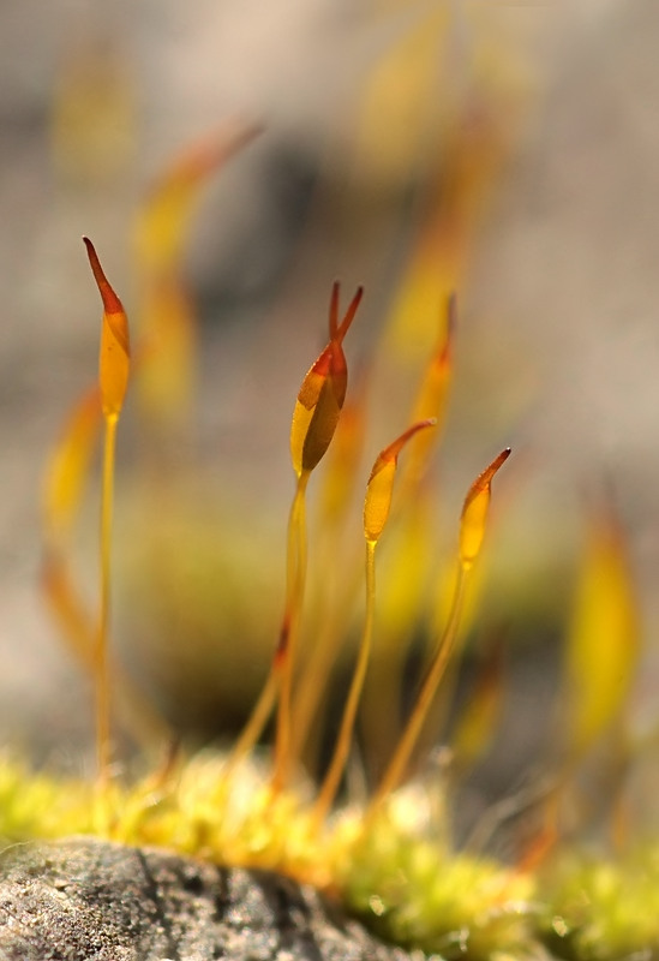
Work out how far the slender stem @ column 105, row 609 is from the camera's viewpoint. The slender stem @ column 105, row 609 sits about 36 millimetres away.
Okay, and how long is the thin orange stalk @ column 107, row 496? 12 millimetres.
